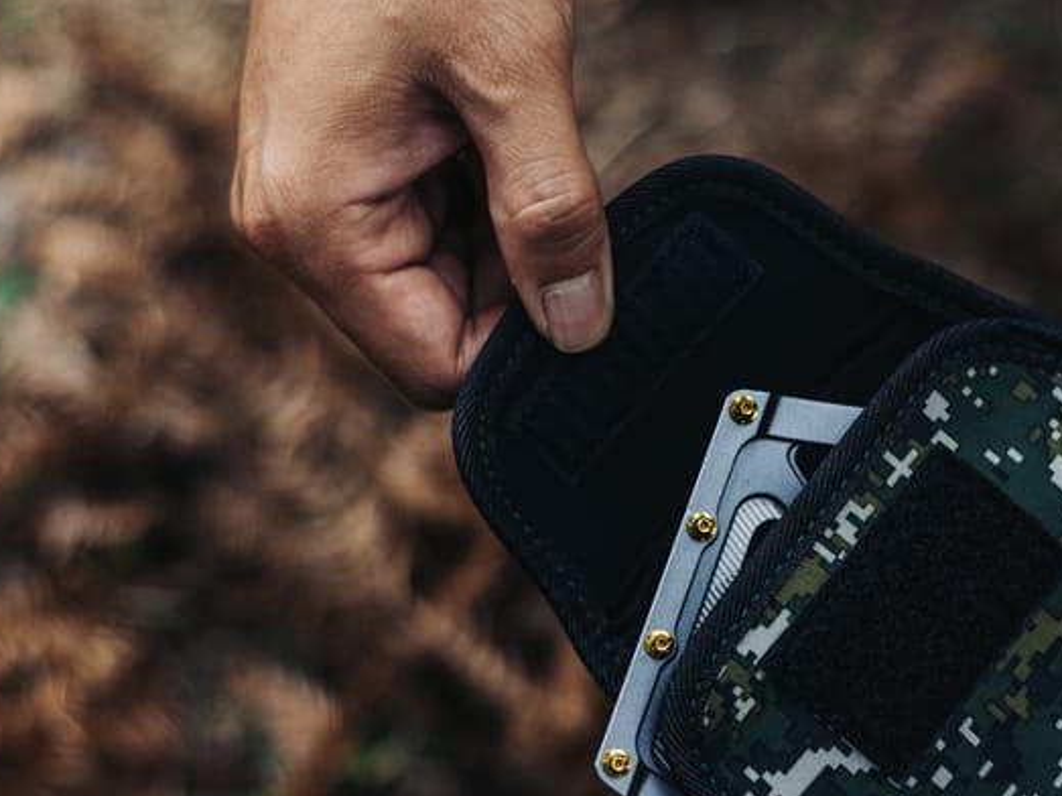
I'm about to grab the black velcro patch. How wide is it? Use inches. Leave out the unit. 1.5
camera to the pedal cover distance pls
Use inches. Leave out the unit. 19.1
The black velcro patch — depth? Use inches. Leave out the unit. 19.1
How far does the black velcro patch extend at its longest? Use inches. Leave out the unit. 2.4
